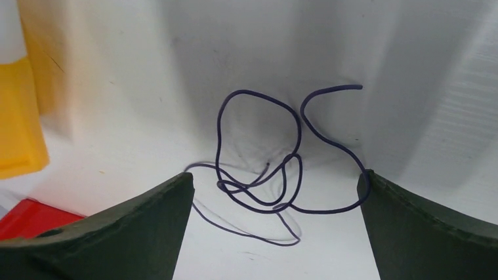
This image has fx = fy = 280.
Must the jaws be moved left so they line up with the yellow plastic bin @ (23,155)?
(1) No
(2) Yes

(2)

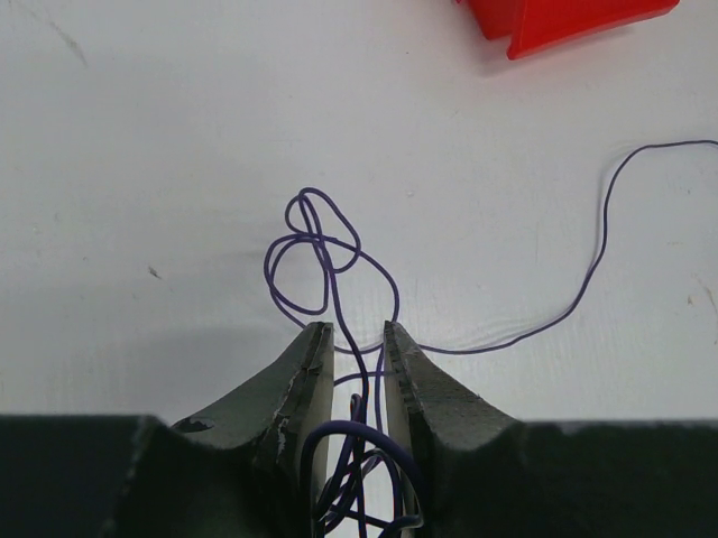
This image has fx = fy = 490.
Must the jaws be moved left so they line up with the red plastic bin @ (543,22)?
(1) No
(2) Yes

(1)

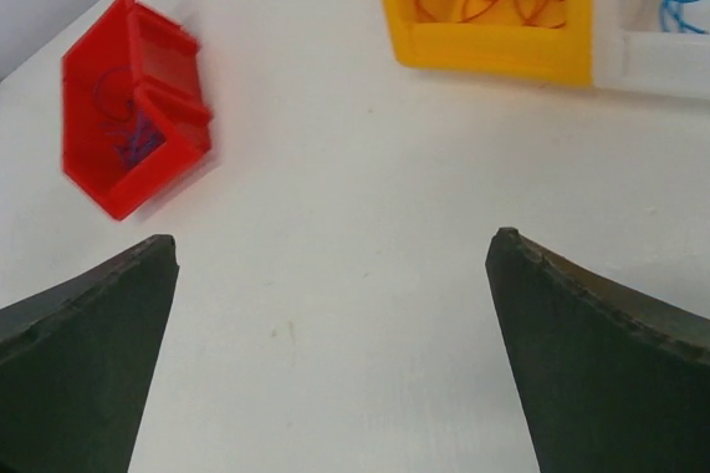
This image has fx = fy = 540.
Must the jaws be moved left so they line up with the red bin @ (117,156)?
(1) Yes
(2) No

(1)

